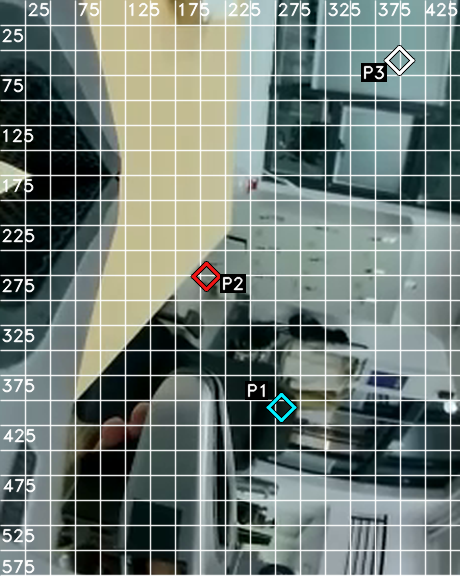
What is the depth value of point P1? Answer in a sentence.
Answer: The distance between the lens and point P1 is 5 ft.
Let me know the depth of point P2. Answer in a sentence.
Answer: From the viewpoint of this photo, point P2 is 9 ft away.
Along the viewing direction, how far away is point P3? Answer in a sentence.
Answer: The picture puts point P3 at a depth of 6 ft.
